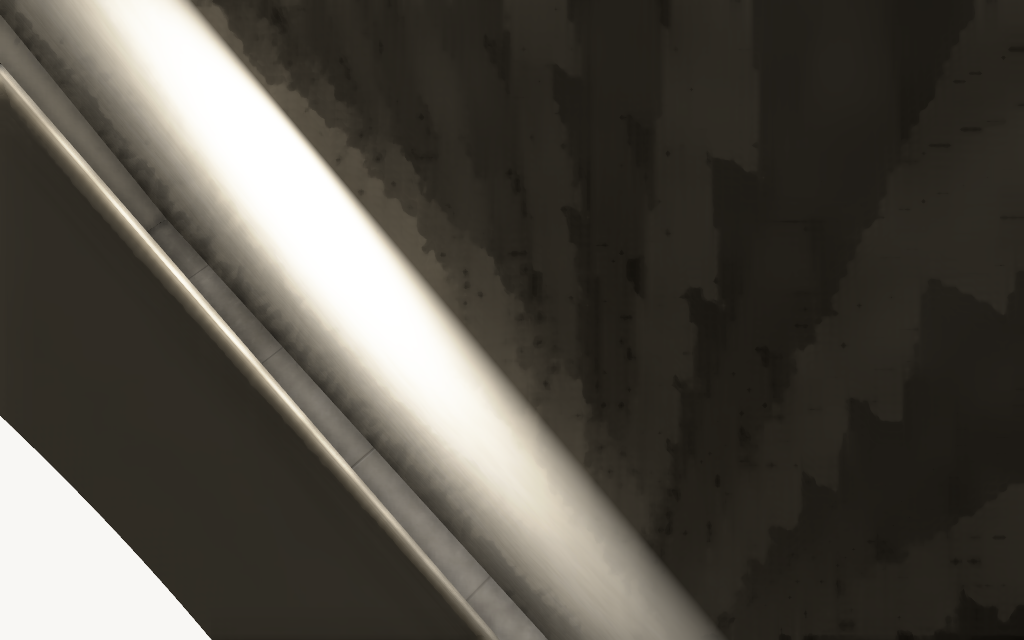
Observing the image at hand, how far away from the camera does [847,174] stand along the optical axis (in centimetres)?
11.9

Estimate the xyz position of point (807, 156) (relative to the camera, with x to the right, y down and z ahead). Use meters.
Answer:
(0.054, -0.030, 0.123)

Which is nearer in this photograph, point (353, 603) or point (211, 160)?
point (353, 603)

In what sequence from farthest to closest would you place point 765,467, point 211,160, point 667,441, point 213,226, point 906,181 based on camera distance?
point 213,226
point 211,160
point 667,441
point 765,467
point 906,181

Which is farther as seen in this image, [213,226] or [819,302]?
[213,226]

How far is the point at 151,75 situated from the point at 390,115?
510 mm

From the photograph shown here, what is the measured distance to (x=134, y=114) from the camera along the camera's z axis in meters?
1.019

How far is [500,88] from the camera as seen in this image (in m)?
0.187

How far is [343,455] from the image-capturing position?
234.5 cm

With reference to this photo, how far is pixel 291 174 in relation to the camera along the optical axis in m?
0.463

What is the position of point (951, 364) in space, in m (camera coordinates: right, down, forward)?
(0.084, 0.009, 0.130)

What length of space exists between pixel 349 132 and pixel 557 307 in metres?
0.133

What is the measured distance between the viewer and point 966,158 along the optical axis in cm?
10.1

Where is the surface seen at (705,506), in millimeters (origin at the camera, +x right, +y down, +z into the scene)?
(80, 77, 280)

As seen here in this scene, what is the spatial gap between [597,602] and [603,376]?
1.671 ft

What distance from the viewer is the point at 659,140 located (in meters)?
0.151

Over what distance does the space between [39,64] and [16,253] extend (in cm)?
301.2

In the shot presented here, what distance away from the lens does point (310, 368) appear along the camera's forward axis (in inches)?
81.18

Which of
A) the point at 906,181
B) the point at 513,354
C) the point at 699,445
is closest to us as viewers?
the point at 906,181

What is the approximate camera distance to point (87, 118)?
7.916 feet

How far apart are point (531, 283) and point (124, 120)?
1.255 m

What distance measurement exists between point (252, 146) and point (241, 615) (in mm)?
533

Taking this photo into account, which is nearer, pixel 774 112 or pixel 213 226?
pixel 774 112
